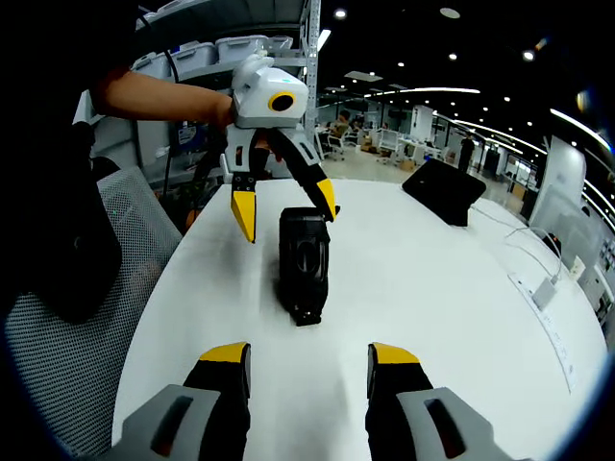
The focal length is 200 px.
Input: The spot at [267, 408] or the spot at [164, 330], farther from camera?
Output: spot at [164, 330]
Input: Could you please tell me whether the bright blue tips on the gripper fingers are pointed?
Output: The tips are yellow, not blue.
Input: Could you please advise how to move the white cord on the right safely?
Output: Lift it gently, without yanking.
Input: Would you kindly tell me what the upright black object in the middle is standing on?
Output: It is standing on the white table.
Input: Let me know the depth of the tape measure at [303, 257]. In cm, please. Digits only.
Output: 17.0
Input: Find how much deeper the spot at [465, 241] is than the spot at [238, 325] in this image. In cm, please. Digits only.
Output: 15.1
